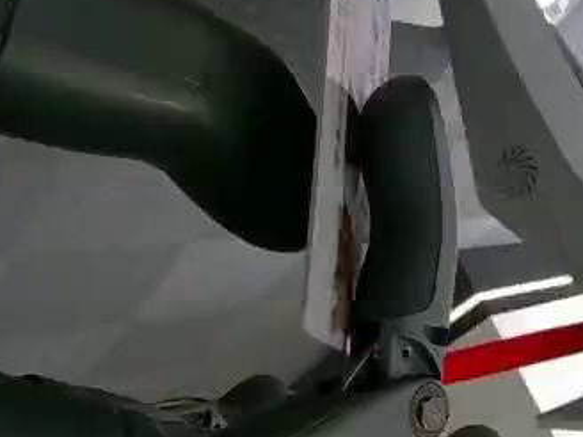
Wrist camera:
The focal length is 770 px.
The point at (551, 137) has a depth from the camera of 49.1 in.
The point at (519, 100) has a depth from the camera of 51.1 in.
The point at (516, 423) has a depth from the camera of 116.6 in.
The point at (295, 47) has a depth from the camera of 64.2 in.
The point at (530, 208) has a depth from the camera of 50.7 in.
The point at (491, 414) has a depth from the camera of 119.8 in.
